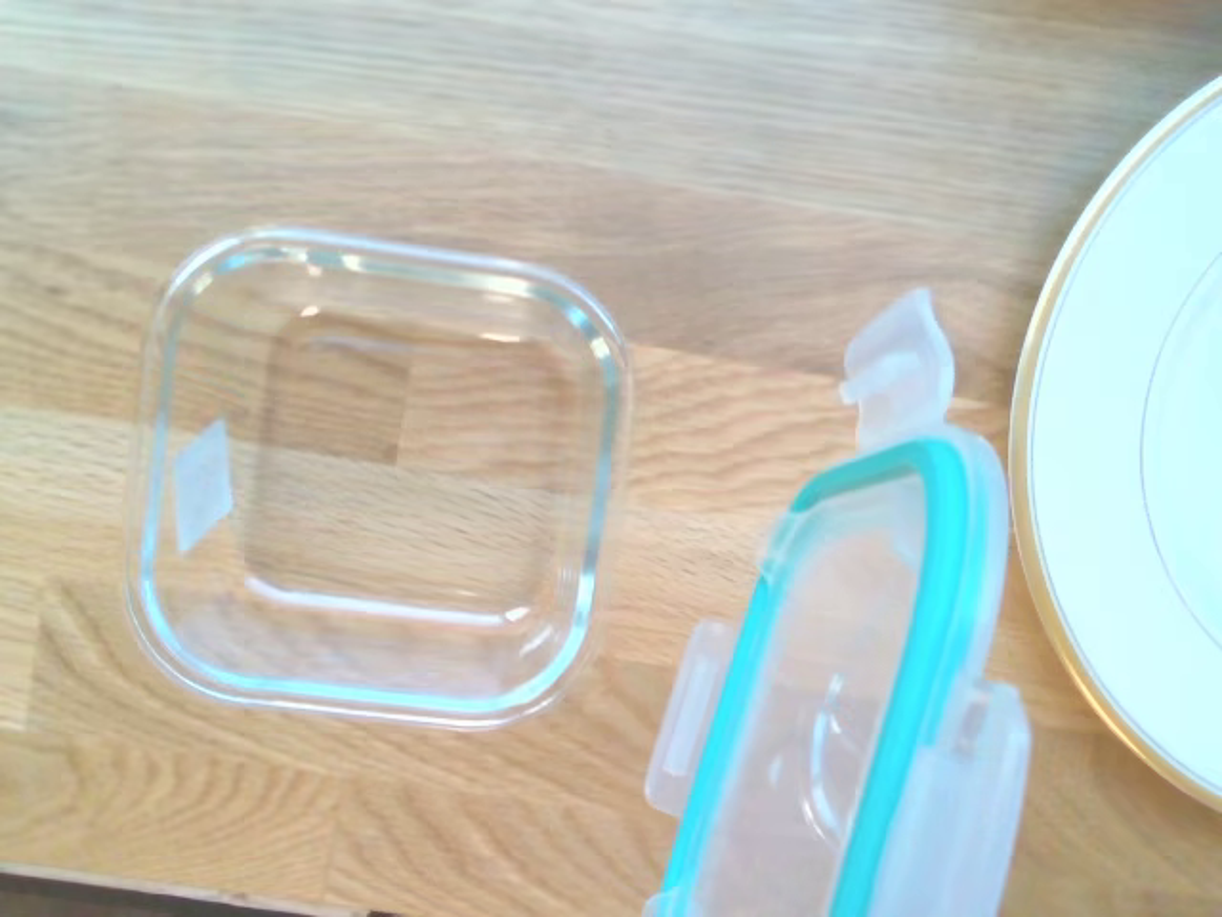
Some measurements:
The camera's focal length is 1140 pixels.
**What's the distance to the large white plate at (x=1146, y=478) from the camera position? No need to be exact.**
36 centimeters.

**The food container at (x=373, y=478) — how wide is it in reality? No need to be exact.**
14 centimeters.

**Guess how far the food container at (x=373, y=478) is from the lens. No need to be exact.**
36 centimeters.

